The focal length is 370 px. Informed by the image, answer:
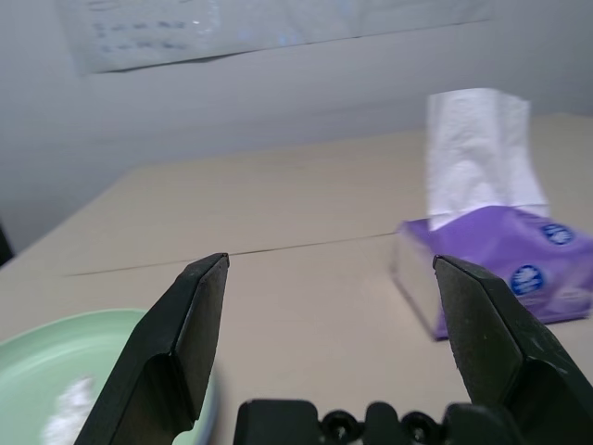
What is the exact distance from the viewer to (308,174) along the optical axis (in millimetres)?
727

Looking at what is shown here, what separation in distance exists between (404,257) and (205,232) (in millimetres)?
299

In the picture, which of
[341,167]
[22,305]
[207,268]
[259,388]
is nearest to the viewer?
[207,268]

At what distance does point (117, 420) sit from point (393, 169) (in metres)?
0.69

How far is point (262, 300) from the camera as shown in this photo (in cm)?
34.3

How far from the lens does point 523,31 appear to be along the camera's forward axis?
124.3 centimetres

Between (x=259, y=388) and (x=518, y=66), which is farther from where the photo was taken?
(x=518, y=66)

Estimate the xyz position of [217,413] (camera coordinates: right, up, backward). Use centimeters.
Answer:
(-5.1, -12.0, -23.3)

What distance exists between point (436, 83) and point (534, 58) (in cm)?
36.1

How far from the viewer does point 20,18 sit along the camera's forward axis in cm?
112.8

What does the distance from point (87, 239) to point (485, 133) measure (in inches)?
21.52

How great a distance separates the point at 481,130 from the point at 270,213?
1.118 ft

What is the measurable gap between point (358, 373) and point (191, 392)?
19.1cm

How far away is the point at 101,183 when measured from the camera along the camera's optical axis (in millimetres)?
1382

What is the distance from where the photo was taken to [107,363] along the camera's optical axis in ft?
0.87

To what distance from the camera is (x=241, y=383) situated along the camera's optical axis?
25.4cm

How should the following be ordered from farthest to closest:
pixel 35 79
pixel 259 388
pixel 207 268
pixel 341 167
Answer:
pixel 35 79 → pixel 341 167 → pixel 259 388 → pixel 207 268

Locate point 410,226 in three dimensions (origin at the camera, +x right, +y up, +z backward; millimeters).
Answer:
(99, 0, -312)

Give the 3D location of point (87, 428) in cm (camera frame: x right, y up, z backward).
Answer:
(-3.5, -3.4, -6.0)

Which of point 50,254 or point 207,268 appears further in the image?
point 50,254

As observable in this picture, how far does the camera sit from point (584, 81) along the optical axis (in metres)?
1.35

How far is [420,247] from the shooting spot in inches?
11.34

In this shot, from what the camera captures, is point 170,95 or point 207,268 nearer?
point 207,268
